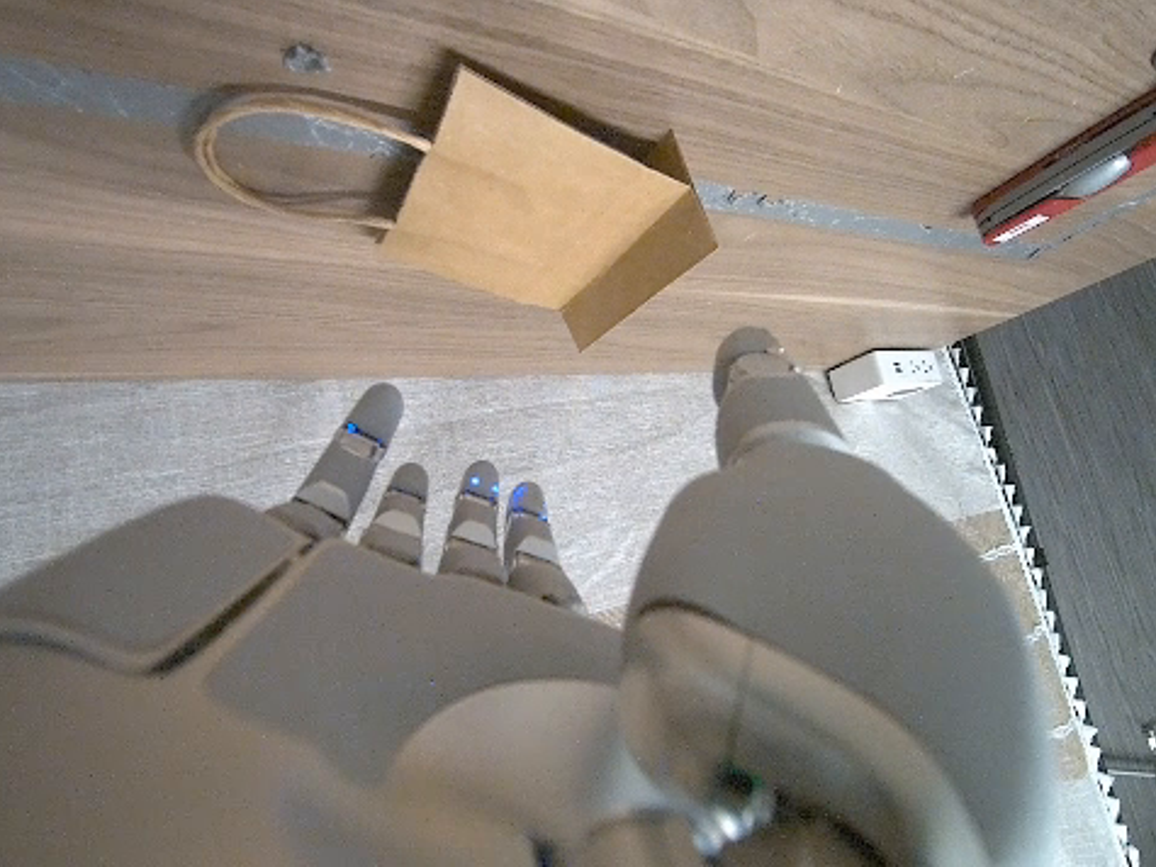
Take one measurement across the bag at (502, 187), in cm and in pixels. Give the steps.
Actual span ≈ 19.0 cm
Opposite edges: (278, 90), (686, 267)
Span in the image = √((686 - 278)² + (267 - 90)²) = 445 px
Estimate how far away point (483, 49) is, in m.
0.21
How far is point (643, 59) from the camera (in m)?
0.22
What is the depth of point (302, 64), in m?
0.20
